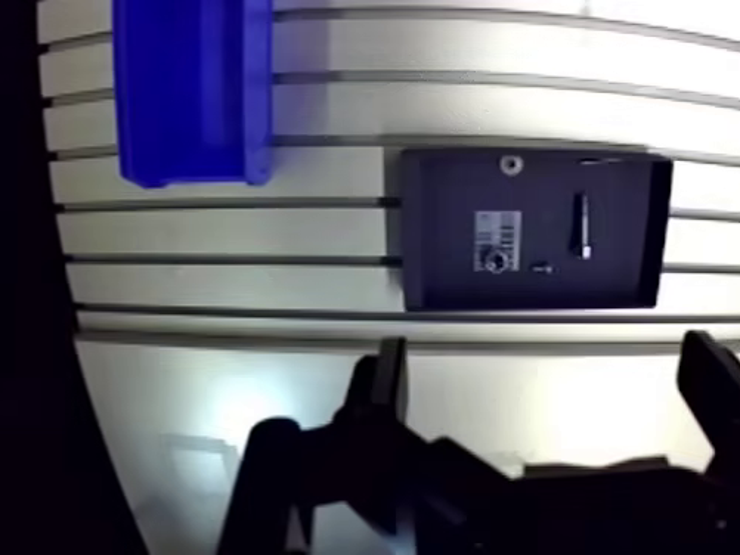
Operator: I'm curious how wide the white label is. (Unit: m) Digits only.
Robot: 0.04
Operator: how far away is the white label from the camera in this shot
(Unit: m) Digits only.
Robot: 0.45
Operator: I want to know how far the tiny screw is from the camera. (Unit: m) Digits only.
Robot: 0.46
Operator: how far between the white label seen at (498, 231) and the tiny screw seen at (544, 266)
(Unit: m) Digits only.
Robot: 0.05
